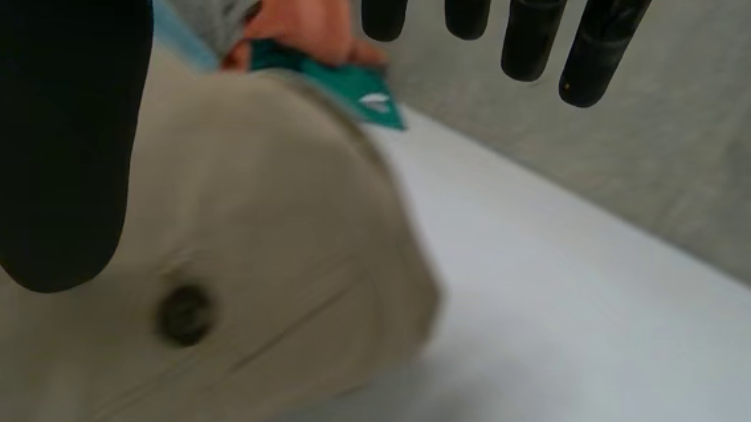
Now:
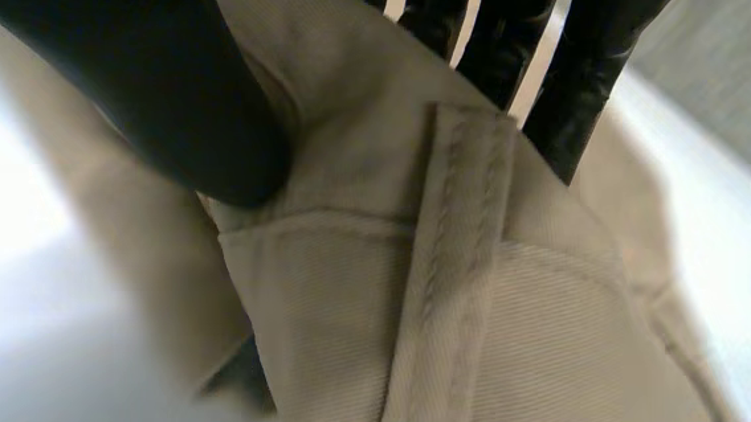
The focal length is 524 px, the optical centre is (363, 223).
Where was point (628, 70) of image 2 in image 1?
[680, 254]
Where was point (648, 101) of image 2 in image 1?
[719, 298]
